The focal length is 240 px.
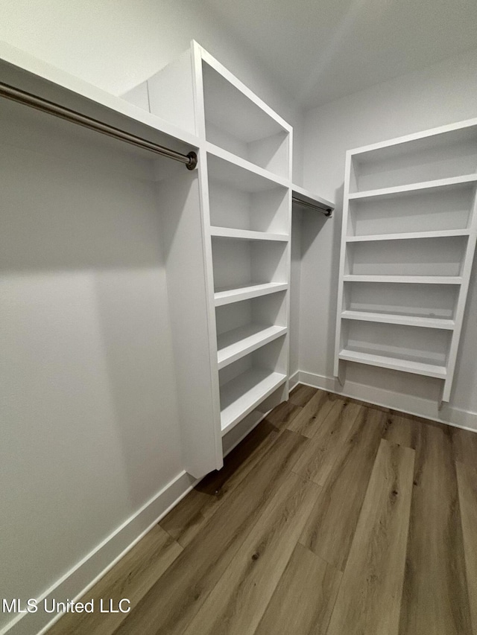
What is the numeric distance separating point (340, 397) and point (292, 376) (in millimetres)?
499

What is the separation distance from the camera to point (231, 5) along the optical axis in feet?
4.20

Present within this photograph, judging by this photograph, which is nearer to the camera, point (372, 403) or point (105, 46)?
point (105, 46)

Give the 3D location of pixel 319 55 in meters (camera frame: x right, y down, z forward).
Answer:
(0.54, -1.74, 1.61)

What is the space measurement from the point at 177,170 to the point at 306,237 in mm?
1705

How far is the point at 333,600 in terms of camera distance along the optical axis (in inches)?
38.7

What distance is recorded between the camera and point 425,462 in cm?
163

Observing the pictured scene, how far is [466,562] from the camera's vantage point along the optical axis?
109 centimetres

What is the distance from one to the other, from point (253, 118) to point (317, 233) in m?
1.26

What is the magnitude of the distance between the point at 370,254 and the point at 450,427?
1.55 metres

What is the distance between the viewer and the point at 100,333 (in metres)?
1.01

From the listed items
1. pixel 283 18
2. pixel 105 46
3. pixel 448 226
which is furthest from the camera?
pixel 448 226

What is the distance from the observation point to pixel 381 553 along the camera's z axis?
44.8 inches

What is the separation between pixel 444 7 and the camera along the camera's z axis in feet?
4.24

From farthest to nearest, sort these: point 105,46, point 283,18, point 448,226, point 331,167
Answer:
point 331,167 → point 448,226 → point 283,18 → point 105,46

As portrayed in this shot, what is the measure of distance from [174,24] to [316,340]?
2424 mm

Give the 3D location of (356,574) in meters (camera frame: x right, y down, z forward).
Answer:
(0.52, 1.13, 1.06)

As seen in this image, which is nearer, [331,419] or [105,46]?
[105,46]

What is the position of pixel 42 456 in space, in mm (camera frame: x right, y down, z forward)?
(-710, 504, 877)

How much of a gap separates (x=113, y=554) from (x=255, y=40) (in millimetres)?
2930

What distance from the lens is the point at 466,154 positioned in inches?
65.9

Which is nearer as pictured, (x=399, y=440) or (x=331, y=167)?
(x=399, y=440)

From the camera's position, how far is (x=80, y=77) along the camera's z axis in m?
0.89
